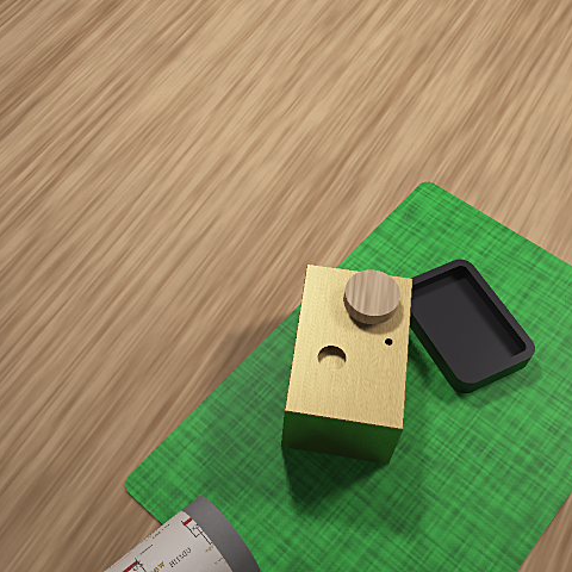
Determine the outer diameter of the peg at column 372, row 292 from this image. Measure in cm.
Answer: Around 3.7 cm.
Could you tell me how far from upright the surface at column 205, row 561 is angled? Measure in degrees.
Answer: Around 72°.
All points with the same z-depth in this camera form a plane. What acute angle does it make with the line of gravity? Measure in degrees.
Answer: Around 56°.
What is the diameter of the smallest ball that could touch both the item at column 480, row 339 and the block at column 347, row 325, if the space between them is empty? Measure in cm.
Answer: Around 0.5 cm.
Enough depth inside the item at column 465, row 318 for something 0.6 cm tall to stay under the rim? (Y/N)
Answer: Y.
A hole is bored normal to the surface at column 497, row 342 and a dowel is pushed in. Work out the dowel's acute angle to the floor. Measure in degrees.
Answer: Around 90°.
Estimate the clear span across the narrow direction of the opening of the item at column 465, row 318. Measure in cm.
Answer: Around 5.3 cm.
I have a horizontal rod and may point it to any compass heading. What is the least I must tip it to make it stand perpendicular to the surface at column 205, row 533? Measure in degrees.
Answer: Around 84°.
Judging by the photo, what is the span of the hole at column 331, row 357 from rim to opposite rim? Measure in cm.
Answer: Around 1.9 cm.
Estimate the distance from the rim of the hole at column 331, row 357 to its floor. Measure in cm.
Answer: Around 0.6 cm.
